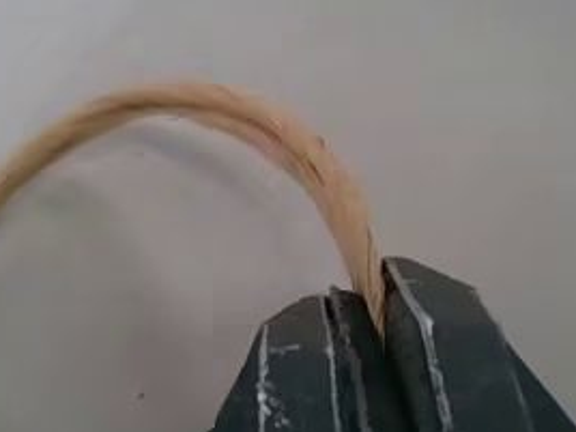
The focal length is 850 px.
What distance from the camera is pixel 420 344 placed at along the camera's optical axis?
0.233 feet

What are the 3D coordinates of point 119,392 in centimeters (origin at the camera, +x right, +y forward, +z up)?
(-2.2, 11.1, -2.3)

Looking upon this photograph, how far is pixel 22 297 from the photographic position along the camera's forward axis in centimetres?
12.2

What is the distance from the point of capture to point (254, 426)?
0.066 meters

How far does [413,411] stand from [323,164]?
5.5cm

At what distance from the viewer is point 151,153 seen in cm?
13.4

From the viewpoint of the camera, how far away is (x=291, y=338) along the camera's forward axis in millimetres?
77

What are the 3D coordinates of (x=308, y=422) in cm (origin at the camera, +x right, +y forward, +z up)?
(0.2, 6.6, -1.6)

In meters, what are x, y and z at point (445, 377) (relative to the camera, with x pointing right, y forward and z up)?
(0.013, 0.067, -0.013)

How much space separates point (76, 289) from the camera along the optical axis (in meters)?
0.121

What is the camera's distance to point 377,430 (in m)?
0.068

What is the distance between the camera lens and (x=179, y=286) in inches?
4.67

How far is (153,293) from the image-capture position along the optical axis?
0.119 m
